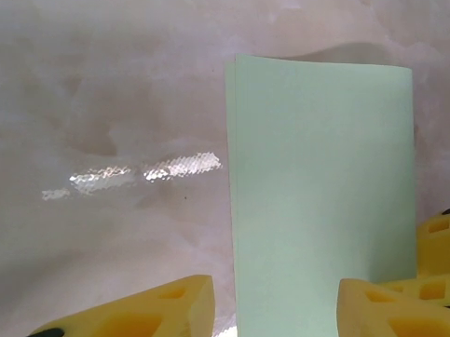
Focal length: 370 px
To point right at the paper at [322, 159], I need to shift 0.018 meters right and 0.009 meters up.
The approach depth from the fingertips to the paper at [322, 159] is about 0.061 meters.
